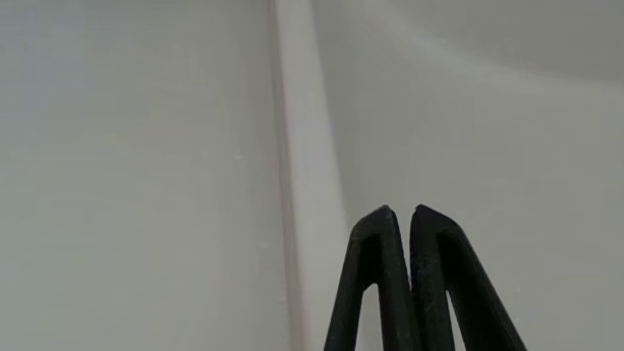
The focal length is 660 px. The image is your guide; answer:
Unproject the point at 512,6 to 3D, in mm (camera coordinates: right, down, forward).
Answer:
(122, -101, 407)

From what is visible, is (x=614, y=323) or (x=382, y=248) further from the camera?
(x=614, y=323)

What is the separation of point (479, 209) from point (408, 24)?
13.3 cm

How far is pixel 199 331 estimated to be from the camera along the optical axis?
9.38 inches

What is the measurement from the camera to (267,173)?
0.30 meters

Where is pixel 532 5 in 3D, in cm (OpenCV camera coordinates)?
(13.4, -10.2, 40.7)

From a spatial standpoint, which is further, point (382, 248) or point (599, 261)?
point (599, 261)

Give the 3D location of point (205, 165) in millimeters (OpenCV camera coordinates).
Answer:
(-48, -4, 308)

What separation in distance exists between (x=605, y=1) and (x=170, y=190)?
285mm

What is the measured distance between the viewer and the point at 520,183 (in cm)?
35.7

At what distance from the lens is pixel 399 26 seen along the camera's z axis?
41.1 centimetres

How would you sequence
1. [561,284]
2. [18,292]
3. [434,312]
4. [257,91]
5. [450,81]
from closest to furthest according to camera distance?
1. [434,312]
2. [18,292]
3. [561,284]
4. [257,91]
5. [450,81]

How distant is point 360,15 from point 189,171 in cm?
15.6

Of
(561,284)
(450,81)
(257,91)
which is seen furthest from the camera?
(450,81)

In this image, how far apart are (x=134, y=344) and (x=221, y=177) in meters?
0.09

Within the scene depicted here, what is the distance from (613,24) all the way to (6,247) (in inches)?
14.16

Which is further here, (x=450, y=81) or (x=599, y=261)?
(x=450, y=81)

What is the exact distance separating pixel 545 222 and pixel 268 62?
170mm

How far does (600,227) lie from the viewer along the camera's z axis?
33.2cm

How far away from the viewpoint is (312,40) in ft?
0.87

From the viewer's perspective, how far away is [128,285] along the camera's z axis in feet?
0.84

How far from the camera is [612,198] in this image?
34.8 centimetres

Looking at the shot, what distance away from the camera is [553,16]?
0.41m
